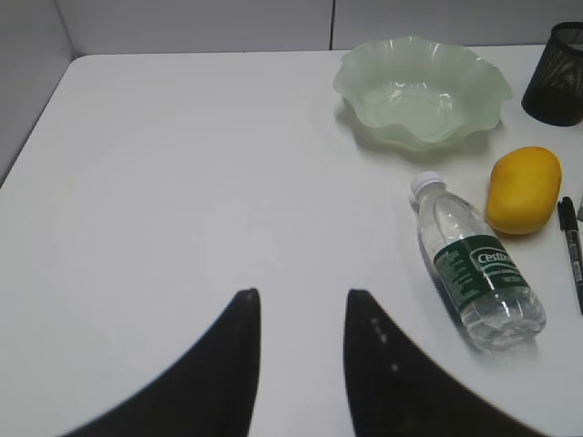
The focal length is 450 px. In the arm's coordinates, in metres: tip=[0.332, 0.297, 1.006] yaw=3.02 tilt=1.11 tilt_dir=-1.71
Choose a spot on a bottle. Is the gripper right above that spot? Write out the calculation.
Bottle: at (496, 304)
Going straight down, the gripper lands: below the picture
Error right in the picture ≈ 0.163 m
Error up in the picture ≈ 0.121 m
Picture right, in the arm's axes = (cos(yaw), sin(yaw)) = (cos(3.02), sin(3.02)) = (-0.993, 0.121)
Picture up, in the arm's axes = (-sin(yaw), cos(yaw)) = (-0.121, -0.993)
Move = error right × picture right + error up × picture up = 0.163 × (-0.993, 0.121) + 0.121 × (-0.121, -0.993) = (-0.176, -0.100) m
New position = tip + move = (0.332, 0.297) + (-0.176, -0.100) = (0.156, 0.197) m
Length of the move = √((-0.176)² + (-0.100)²) = 0.202 m
Lined up (within 0.02 m)? 0.202 ≥ 0.02, so no
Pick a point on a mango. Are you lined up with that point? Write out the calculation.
Mango: at (525, 177)
Going straight down, the gripper lands: below the picture
Error right in the picture ≈ 0.230 m
Error up in the picture ≈ 0.258 m
Picture right, in the arm's axes = (cos(yaw), sin(yaw)) = (cos(3.02), sin(3.02)) = (-0.993, 0.121)
Picture up, in the arm's axes = (-sin(yaw), cos(yaw)) = (-0.121, -0.993)
Move = error right × picture right + error up × picture up = 0.230 × (-0.993, 0.121) + 0.258 × (-0.121, -0.993) = (-0.260, -0.228) m
New position = tip + move = (0.332, 0.297) + (-0.260, -0.228) = (0.072, 0.069) m
Length of the move = √((-0.260)² + (-0.228)²) = 0.346 m
Lined up (within 0.02 m)? 0.346 ≥ 0.02, so no
